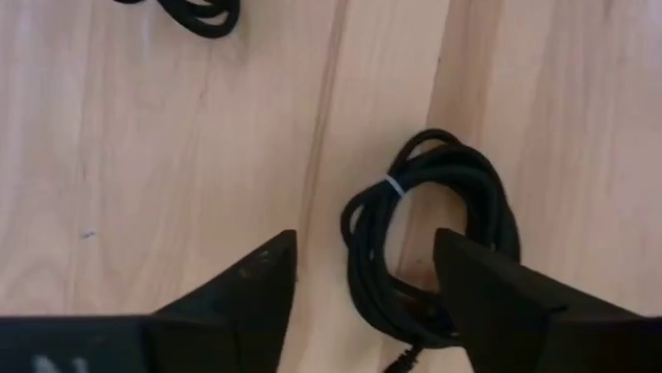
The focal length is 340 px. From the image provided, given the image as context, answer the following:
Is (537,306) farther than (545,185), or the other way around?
(545,185)

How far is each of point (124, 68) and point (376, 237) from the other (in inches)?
4.69

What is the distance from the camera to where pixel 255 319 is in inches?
2.67

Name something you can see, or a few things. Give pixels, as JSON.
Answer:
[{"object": "black cable coil", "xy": [429, 243]}]

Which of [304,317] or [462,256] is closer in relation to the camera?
[462,256]

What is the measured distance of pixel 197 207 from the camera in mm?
140

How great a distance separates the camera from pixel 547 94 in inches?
5.83

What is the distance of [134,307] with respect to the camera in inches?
5.60

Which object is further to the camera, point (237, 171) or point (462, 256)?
point (237, 171)

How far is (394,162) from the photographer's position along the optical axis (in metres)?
0.139

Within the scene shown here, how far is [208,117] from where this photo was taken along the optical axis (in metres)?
0.137

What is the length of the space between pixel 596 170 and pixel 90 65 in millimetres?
221

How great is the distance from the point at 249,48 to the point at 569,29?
0.454 feet

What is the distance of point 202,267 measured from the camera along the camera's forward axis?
0.469ft

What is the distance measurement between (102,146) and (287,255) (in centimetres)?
9.7

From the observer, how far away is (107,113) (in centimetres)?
13.4

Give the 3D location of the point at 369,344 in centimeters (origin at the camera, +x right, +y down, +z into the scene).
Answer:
(1.7, 7.2, 15.3)

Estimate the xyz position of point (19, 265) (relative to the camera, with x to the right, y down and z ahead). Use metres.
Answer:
(-0.127, 0.032, 0.137)
